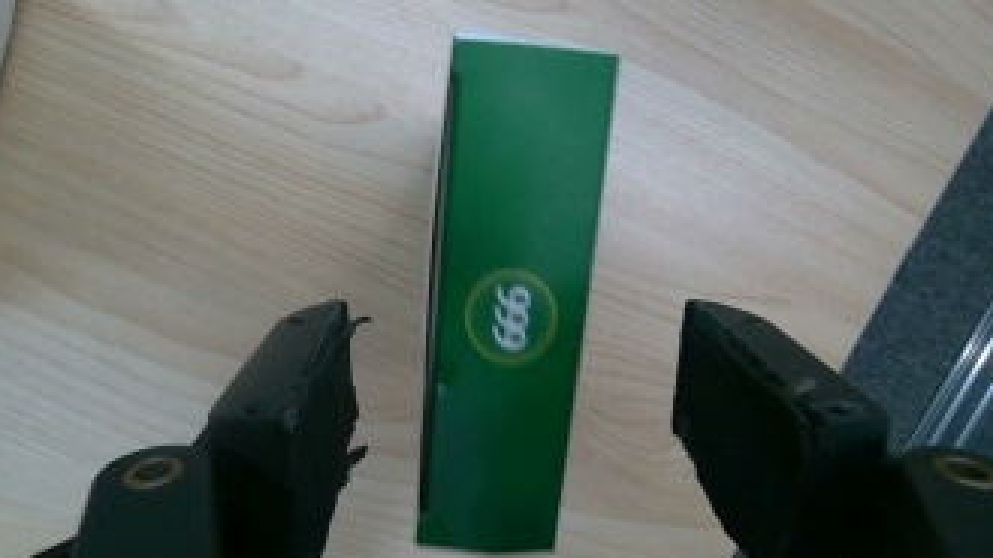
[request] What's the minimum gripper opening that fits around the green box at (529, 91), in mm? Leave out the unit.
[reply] 27
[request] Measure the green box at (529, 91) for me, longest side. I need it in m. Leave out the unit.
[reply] 0.088
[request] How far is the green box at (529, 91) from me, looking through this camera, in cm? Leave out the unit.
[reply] 10.5
